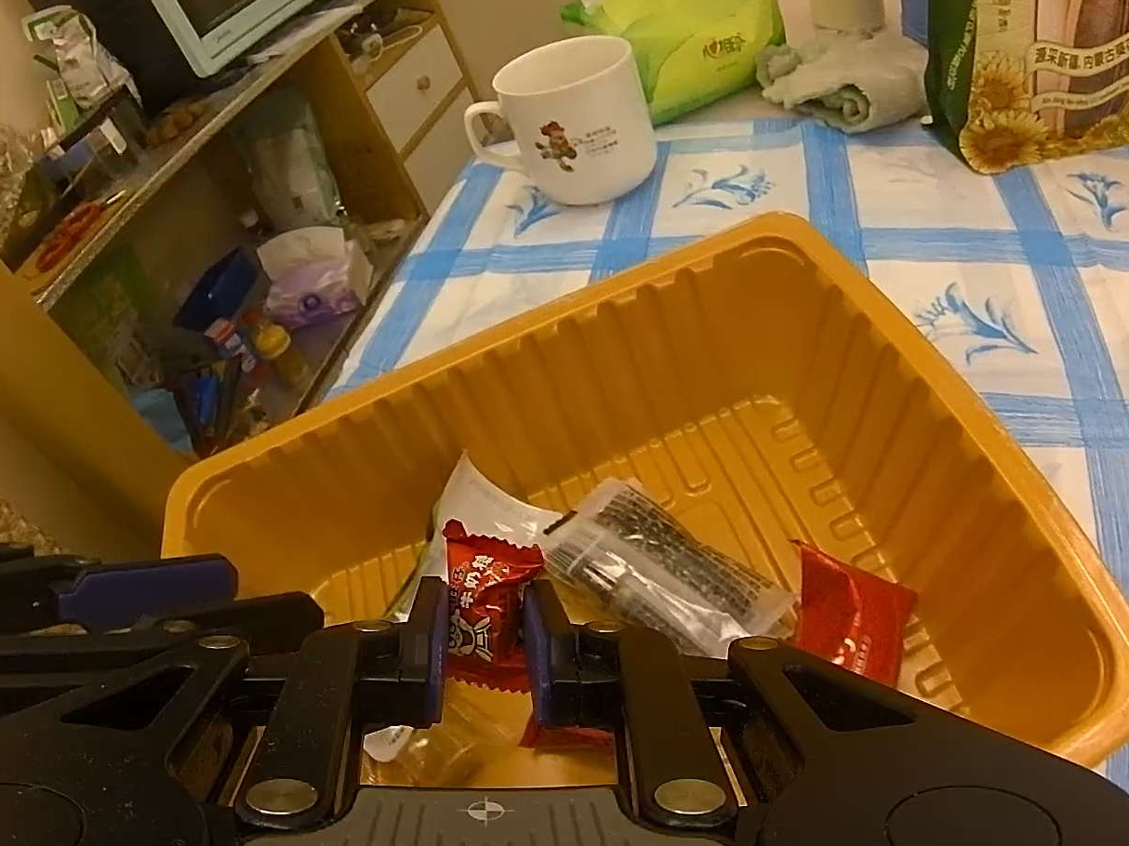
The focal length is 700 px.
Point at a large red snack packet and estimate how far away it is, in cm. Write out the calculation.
Pixel: (488, 573)
Endpoints: (474, 680), (493, 537)
Size in pixels = √((493 − 474)² + (680 − 537)²) = 144 px
Real size ≈ 3.0 cm
Distance from the camera = focal length × real size / size in pixels = 700 × 3.0 / 144 = 14.6 cm
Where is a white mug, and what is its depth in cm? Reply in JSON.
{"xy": [571, 99], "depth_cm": 34.0}
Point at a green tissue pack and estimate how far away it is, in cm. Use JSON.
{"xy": [696, 23], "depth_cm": 39.5}
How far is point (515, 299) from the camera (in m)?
0.369
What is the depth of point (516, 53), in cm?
112.4
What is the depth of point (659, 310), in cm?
24.6
